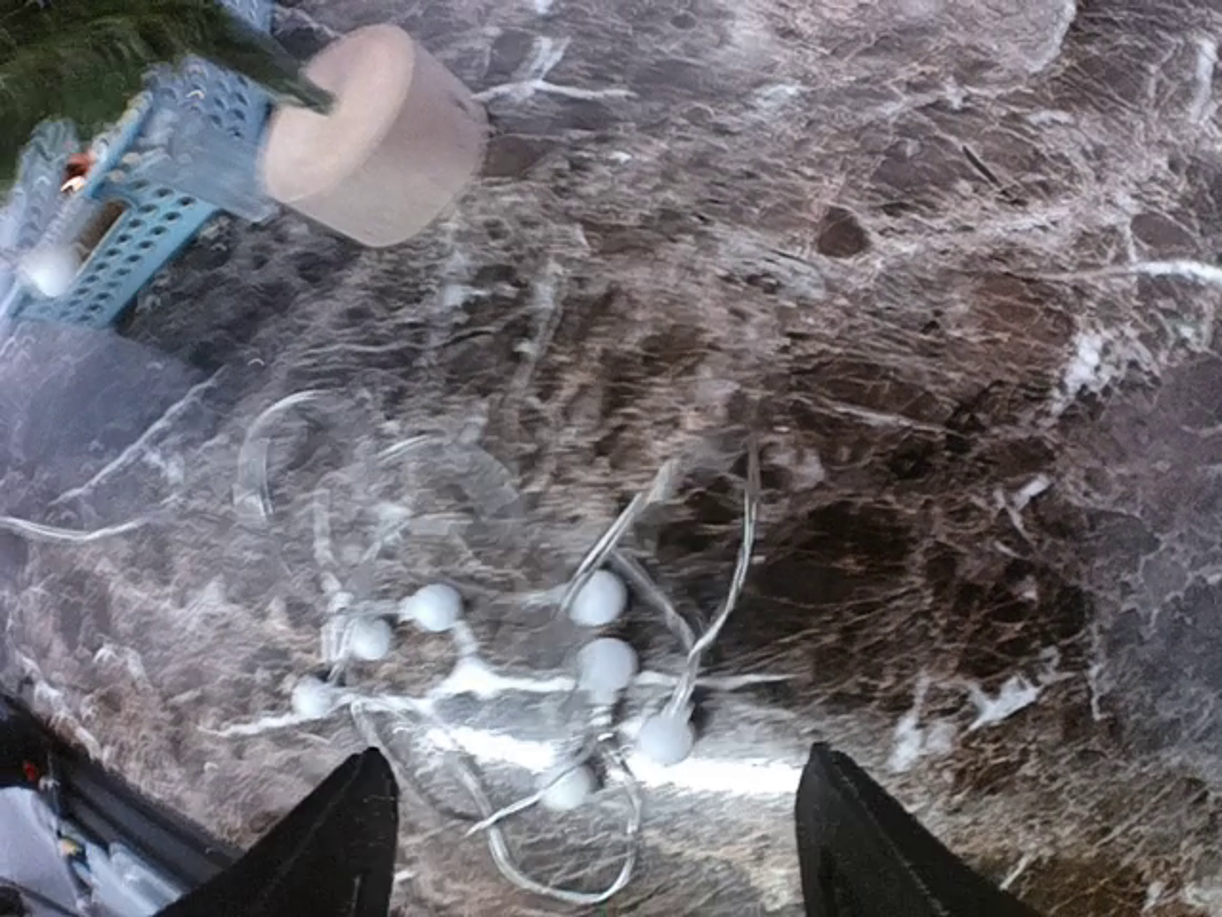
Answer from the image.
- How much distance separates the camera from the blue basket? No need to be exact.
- About 23 cm.
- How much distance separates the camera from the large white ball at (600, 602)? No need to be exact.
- About 19 cm.
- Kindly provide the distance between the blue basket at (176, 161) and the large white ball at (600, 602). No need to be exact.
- About 26 cm.
